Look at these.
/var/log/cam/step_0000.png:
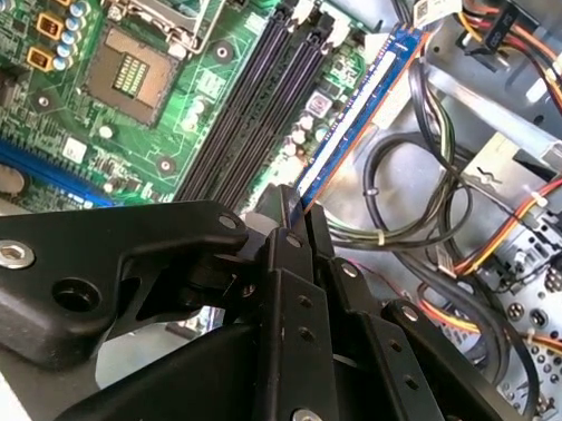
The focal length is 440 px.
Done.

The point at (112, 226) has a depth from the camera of 8.7 centimeters.
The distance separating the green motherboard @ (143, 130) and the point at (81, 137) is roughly 3.7 centimeters.
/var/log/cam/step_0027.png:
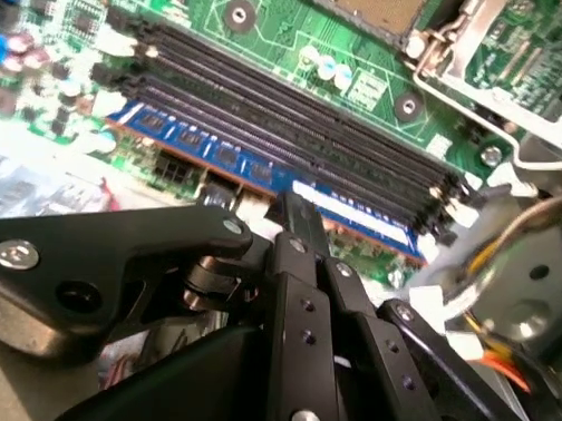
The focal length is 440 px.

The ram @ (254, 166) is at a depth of 17.6 centimeters.
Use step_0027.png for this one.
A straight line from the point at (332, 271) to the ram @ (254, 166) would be 6.7 centimeters long.
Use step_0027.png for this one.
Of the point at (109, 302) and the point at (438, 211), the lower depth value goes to the point at (109, 302).
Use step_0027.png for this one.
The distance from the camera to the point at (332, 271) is 12.5 centimeters.
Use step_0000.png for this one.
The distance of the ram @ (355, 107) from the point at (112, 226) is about 9.3 centimeters.
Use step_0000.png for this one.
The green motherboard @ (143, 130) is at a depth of 25.8 centimeters.
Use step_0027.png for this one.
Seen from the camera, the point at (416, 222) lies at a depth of 19.7 centimeters.
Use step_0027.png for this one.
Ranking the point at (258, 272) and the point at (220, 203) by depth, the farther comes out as the point at (220, 203).
